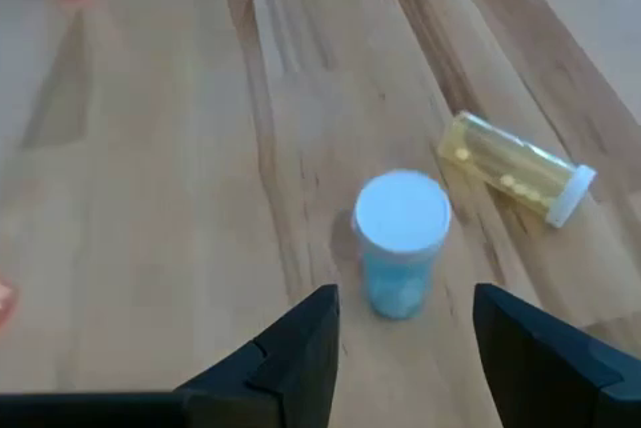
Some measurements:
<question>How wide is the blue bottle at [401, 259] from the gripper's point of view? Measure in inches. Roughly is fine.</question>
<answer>around 1 inch</answer>
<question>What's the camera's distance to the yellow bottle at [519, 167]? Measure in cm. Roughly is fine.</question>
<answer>around 19 centimetres</answer>
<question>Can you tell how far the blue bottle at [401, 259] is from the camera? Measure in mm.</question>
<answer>around 112 millimetres</answer>
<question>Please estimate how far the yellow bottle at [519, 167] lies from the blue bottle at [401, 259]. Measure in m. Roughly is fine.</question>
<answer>around 0.10 metres</answer>
